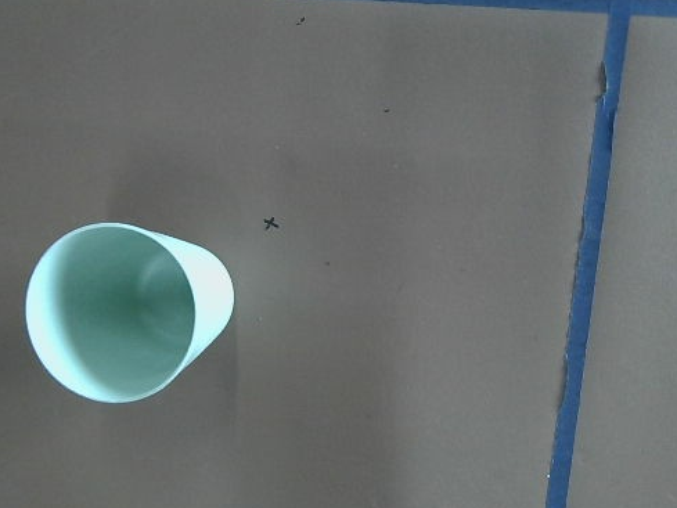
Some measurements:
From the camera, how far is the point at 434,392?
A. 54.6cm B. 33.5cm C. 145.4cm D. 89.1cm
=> B.
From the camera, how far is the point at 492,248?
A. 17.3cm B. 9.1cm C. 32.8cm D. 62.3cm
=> C.
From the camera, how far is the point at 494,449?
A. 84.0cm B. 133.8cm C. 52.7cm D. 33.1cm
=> D.
